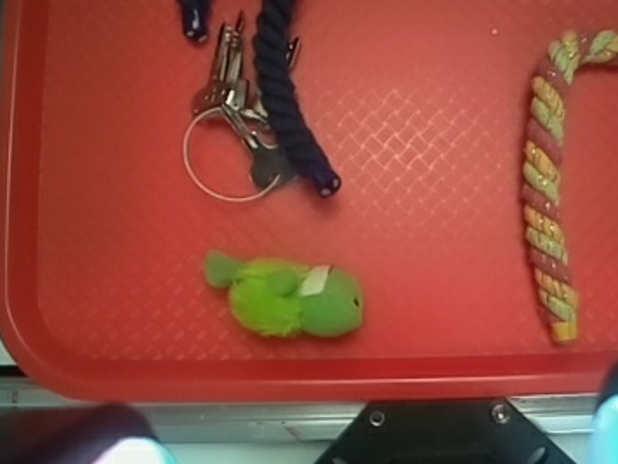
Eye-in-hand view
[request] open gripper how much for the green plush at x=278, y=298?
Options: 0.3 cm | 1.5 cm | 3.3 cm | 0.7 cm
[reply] 3.3 cm
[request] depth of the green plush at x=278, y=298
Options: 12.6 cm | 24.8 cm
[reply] 24.8 cm
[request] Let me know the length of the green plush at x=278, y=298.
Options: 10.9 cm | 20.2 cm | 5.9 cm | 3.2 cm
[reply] 5.9 cm
